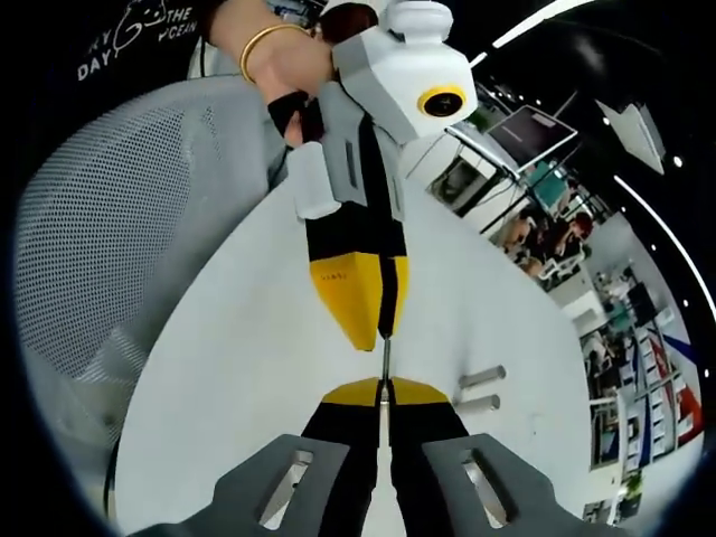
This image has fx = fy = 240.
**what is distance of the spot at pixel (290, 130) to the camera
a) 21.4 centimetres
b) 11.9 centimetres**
b) 11.9 centimetres

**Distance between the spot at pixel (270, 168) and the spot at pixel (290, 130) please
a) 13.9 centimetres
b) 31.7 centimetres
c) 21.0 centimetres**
c) 21.0 centimetres

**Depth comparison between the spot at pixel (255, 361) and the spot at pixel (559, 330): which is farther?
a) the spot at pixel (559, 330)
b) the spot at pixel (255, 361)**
a) the spot at pixel (559, 330)

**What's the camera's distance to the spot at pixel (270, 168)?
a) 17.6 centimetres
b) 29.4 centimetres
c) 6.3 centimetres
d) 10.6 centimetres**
b) 29.4 centimetres

